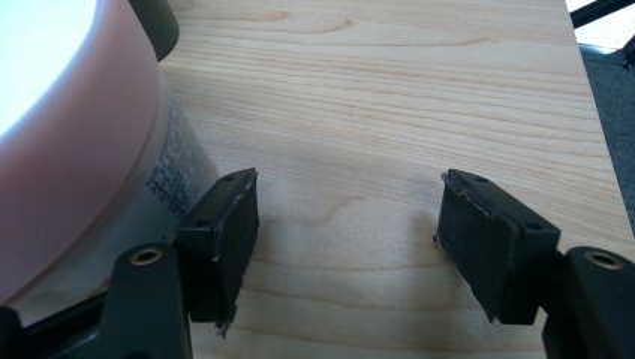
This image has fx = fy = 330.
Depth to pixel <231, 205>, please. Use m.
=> 0.071 m
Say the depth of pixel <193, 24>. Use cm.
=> 16.2 cm
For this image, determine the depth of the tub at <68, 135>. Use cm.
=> 4.7 cm
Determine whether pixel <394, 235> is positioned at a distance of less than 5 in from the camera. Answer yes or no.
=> yes
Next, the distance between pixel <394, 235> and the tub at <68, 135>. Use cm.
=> 8.9 cm
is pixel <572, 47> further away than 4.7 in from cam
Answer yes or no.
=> yes
